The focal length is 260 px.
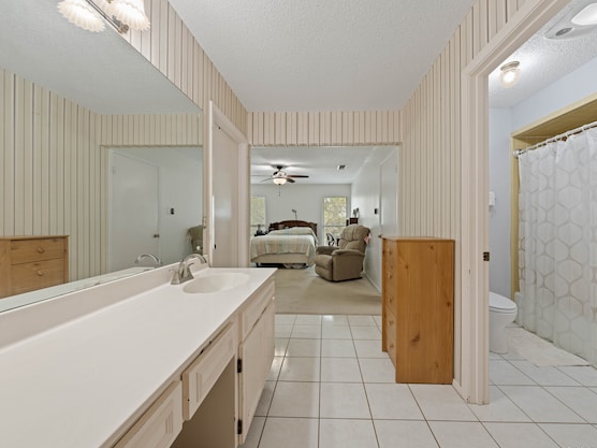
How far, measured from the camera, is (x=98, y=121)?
1.15m

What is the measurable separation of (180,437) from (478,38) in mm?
2649

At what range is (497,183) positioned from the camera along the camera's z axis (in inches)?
109

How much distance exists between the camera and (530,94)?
8.09ft

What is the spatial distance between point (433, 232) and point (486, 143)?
2.63 ft

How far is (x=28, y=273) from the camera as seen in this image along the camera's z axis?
0.91 m

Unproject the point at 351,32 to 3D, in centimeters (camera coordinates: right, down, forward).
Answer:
(38, -132, 179)

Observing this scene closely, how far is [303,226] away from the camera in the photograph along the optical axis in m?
8.18

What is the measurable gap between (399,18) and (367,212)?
13.2ft

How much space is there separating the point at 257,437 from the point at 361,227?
172 inches

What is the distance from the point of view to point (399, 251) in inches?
72.5

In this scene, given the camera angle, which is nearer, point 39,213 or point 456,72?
point 39,213

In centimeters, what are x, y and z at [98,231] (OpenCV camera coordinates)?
(-84, 3, 117)

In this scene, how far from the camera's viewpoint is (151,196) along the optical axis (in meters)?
1.51

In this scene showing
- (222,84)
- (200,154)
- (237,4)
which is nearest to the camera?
(237,4)

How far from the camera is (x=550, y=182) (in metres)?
2.29

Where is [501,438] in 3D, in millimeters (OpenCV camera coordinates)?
(1087, 1141, 1310)

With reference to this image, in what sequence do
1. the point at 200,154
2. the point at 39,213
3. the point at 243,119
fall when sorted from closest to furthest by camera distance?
the point at 39,213 < the point at 200,154 < the point at 243,119

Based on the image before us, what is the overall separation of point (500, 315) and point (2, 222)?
9.50 ft

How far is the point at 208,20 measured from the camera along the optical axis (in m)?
1.76

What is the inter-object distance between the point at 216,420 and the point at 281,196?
7.49 m

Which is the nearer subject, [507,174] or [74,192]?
[74,192]

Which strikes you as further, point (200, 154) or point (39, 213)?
point (200, 154)
